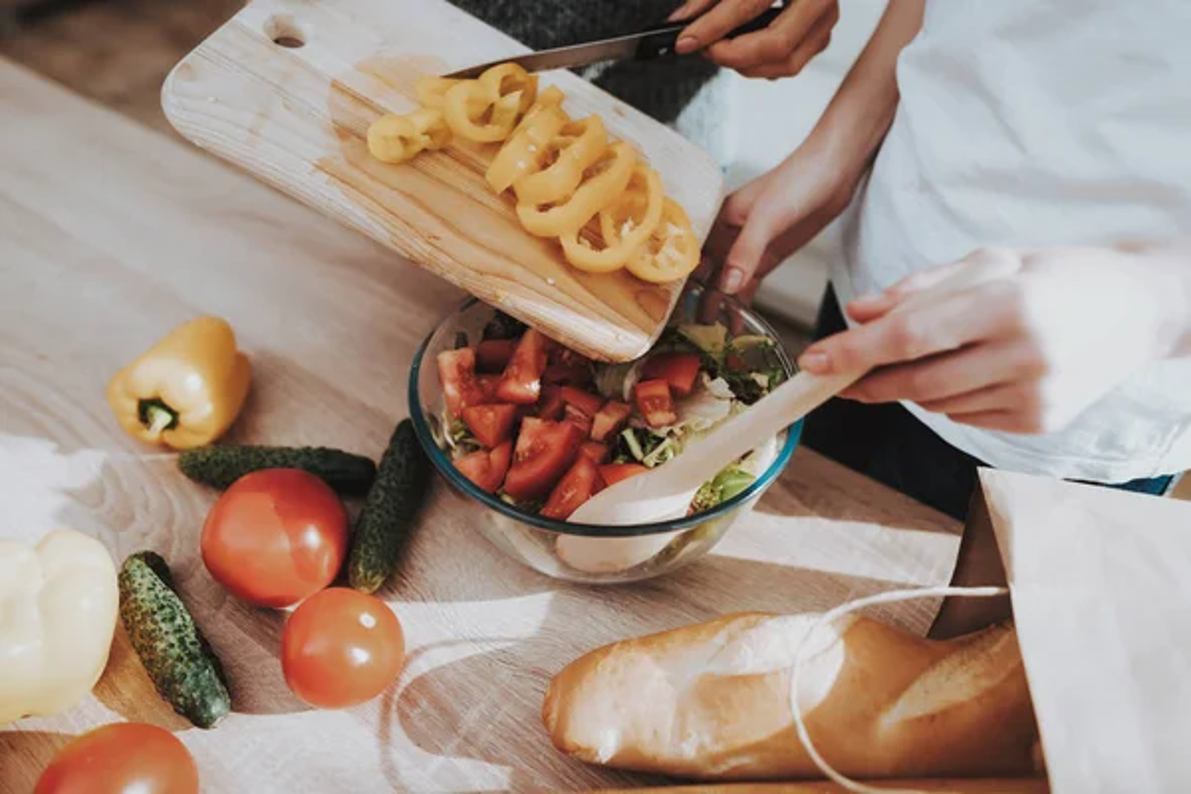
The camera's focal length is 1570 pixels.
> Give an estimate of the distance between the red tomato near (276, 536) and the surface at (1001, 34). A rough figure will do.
50 centimetres.
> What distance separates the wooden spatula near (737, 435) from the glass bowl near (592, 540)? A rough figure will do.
10 centimetres.
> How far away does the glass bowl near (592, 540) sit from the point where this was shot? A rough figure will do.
86 centimetres.
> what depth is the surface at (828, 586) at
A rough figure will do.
94 centimetres.
